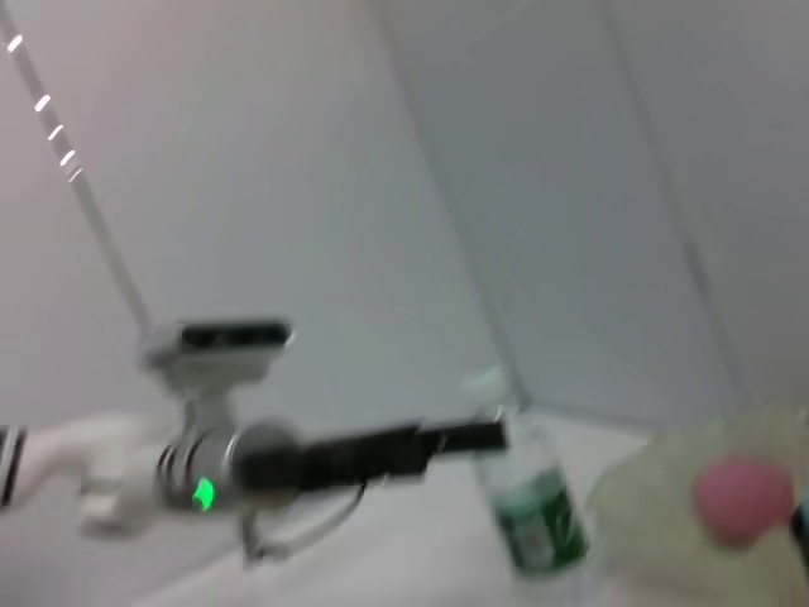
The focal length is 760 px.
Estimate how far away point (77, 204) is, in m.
0.826
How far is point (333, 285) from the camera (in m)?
0.937
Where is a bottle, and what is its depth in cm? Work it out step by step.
Pixel: (521, 479)
Edges: (489, 504), (563, 475)
Apparent size = sqrt((563 - 489)**2 + (504 - 475)**2) = 79 px
Real size ~ 5.6 cm
Depth = focal length * real size / apparent size = 760 * 5.6 / 79 = 53.9 cm
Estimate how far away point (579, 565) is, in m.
0.542
